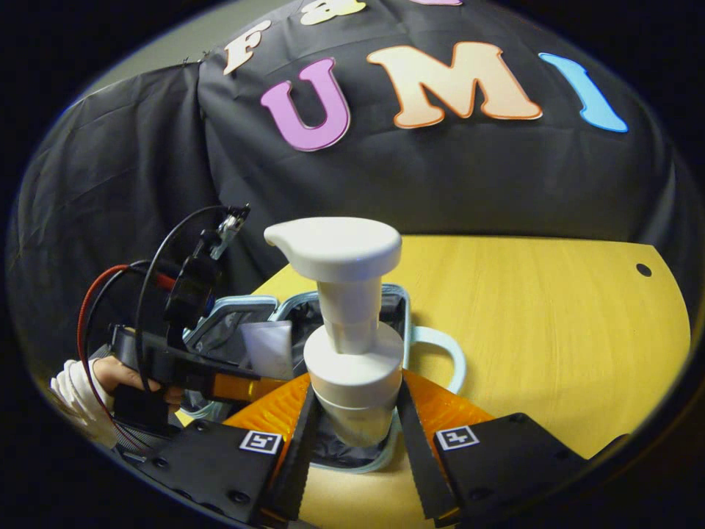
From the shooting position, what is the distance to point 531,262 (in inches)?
16.99

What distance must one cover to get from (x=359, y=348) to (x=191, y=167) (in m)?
1.015

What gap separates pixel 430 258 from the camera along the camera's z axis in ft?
1.920

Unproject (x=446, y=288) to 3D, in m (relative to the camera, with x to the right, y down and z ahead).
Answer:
(0.196, 0.056, 0.464)

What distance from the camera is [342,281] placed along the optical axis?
69 millimetres

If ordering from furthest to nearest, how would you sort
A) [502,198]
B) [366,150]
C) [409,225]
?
[409,225], [366,150], [502,198]

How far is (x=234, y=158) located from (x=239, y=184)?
0.135 m

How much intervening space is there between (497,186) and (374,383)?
0.606m

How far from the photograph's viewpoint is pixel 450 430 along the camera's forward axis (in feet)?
0.201

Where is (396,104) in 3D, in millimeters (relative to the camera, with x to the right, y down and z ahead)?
(112, -471, 468)

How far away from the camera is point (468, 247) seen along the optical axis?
0.577 metres

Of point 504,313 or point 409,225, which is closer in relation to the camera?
point 504,313

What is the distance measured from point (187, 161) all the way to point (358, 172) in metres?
0.693

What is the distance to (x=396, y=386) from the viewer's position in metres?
0.100

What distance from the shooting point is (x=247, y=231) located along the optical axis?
1.053 meters

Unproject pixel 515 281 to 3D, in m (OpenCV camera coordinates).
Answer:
(0.337, 0.038, 0.403)

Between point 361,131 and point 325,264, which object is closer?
point 325,264

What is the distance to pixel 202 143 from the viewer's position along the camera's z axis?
0.705 m

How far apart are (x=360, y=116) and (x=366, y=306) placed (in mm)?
655

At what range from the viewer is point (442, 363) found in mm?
299

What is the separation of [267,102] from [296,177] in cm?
34.7

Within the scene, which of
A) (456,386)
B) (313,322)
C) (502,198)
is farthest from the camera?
(502,198)

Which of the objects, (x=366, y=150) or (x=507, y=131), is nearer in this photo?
(x=507, y=131)
